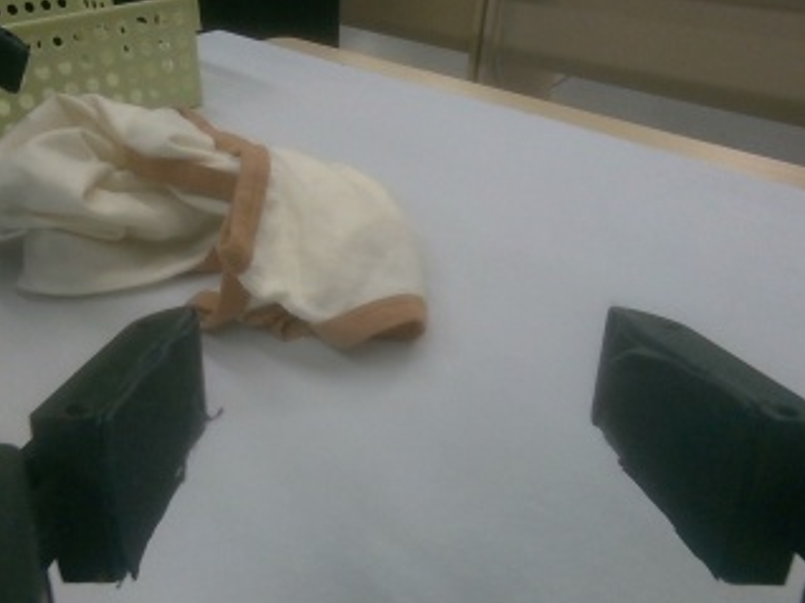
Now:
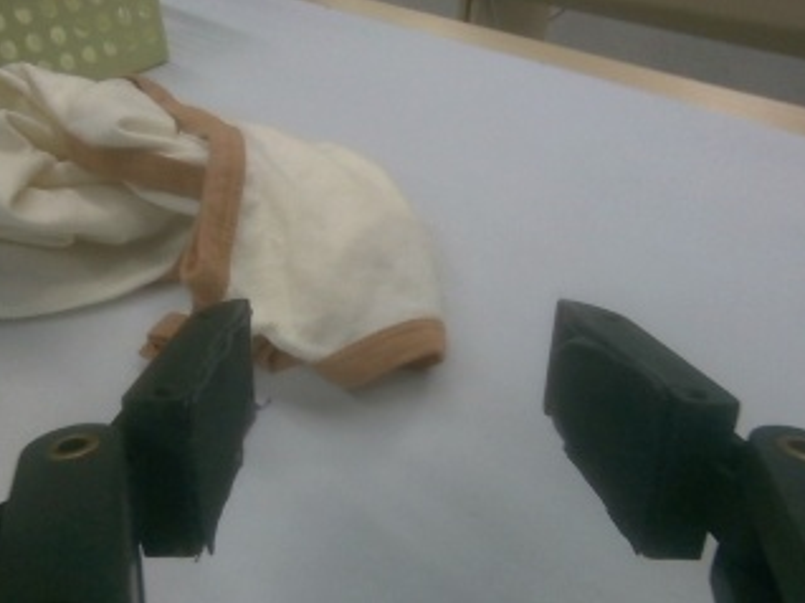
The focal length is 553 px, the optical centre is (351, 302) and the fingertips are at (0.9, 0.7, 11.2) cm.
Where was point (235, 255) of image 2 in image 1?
[258, 239]
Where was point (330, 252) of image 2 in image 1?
[335, 240]
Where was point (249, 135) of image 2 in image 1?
[273, 152]
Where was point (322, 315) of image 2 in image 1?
[326, 287]
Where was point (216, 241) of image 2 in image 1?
[244, 224]
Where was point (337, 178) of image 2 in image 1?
[344, 187]
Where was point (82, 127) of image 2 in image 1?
[139, 142]
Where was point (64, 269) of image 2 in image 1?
[115, 259]
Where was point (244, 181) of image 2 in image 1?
[268, 183]
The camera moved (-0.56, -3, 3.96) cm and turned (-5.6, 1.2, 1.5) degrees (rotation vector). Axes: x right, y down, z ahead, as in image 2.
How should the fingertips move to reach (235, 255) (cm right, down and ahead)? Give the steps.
Match in image 1: (258, 239)
Lens distortion: small
With the camera's turn undone = (258, 239) rotated by (5.6, -1.2, -1.5) degrees = (242, 186)
Disparity in y = 186 - 255 = -69 px
Pixels from centre = 186 - 302 = -116 px
Depth = (focal length * move down - pixels from centre * move ahead) / disparity = (553 * (-3) - (-116) * 3.96) / (-69) = (-1659 - (-459.36)) / (-69) = -1199.64 / (-69) = 17.4 cm
Right of the camera = (x - centre x) * depth / focal length = (235 - 351) * 17.4 / 553 = -3.6 cm
Down from the camera = (y - centre y) * depth / focal length = (255 - 302) * 17.4 / 553 = -1.5 cm
From the fingertips = (right, down, depth) - fingertips = (-3.6, -1.5, 17.4) - (0.9, 0.7, 11.2) = (-4.5, -2.2, 6.2) cm
Would closing now pinch that exact spot? no
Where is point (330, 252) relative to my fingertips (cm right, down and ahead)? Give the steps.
Match in image 1: (335, 240)
Lens distortion: small
With the camera's turn undone = (335, 240) rotated by (5.6, -1.2, -1.5) degrees = (321, 185)
Disparity in y = 185 - 252 = -67 px
Pixels from centre = 185 - 302 = -117 px
Depth = (focal length * move down - pixels from centre * move ahead) / disparity = (553 * (-3) - (-117) * 3.96) / (-67) = (-1659 - (-463.32)) / (-67) = -1195.68 / (-67) = 17.8 cm
Right of the camera = (x - centre x) * depth / focal length = (330 - 351) * 17.8 / 553 = -0.7 cm
Down from the camera = (y - centre y) * depth / focal length = (252 - 302) * 17.8 / 553 = -1.6 cm
From the fingertips = (right, down, depth) - fingertips = (-0.7, -1.6, 17.8) - (0.9, 0.7, 11.2) = (-1.6, -2.3, 6.6) cm
Would closing now pinch that exact spot? no
